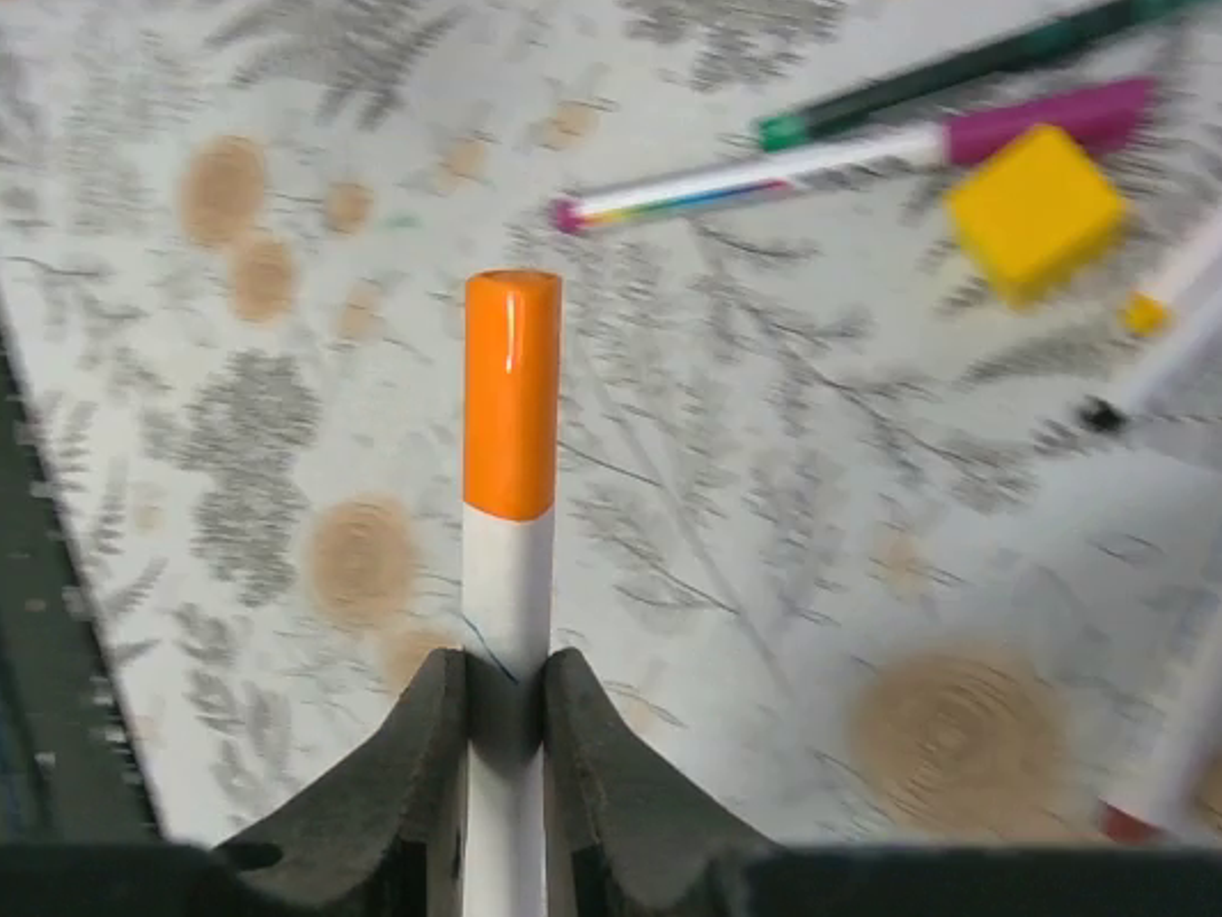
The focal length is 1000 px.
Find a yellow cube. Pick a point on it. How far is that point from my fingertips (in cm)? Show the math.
Where the fingertips would meet: pixel (506, 672), depth ~ 14.9 cm
Yellow cube: pixel (1039, 207), depth ~ 20.7 cm
Forward = object depth - fingertip depth = 20.7 - 14.9 = 5.8 cm
Right of the fingertips ~ 11.2 cm
Down from the fingertips ~ -9.0 cm
Total distance = sqrt(forward**2 + right**2 + down**2) = sqrt(5.8**2 + 11.2**2 + (-9.0)**2) = 15.5 cm
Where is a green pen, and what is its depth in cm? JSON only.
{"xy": [1039, 46], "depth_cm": 22.7}
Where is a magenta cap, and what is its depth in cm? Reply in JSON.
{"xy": [1099, 113], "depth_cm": 21.7}
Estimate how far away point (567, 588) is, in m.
0.27
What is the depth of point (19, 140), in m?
0.38
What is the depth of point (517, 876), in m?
0.15
